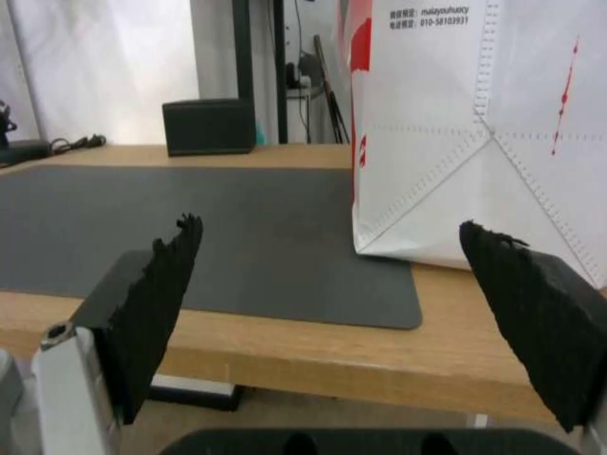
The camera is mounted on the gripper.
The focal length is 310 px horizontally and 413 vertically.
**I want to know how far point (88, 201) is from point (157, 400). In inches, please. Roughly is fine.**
approx. 36 inches

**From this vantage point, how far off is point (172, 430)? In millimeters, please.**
approx. 1097 millimeters

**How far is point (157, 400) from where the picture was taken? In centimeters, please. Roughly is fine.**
approx. 120 centimeters

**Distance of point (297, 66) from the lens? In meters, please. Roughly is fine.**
approx. 2.16 meters

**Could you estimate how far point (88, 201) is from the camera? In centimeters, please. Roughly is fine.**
approx. 50 centimeters

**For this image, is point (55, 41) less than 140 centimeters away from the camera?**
yes

